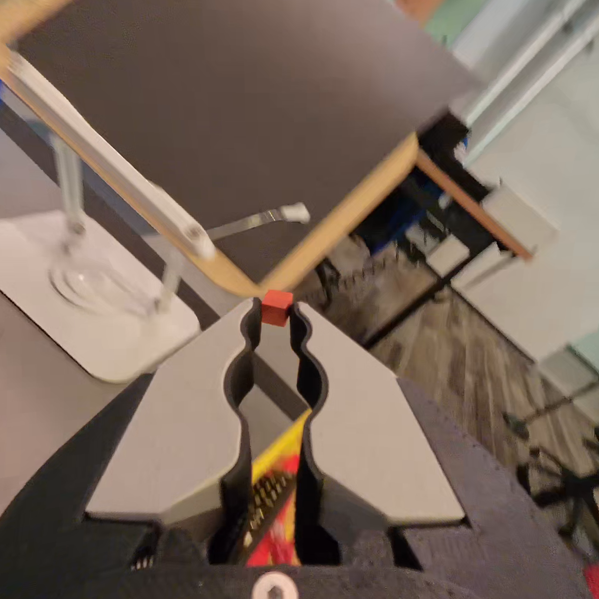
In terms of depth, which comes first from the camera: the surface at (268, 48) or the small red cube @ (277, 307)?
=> That's the small red cube @ (277, 307).
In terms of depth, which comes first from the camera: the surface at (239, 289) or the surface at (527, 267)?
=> That's the surface at (239, 289).
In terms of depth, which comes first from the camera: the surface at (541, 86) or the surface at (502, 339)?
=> That's the surface at (541, 86).
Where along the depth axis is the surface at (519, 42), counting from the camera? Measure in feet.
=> Roughly 12.2 ft.
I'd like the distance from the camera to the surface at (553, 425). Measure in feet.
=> Somewhere near 11.2 ft.
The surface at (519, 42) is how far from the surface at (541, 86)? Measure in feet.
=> Best guess: 1.5 ft.
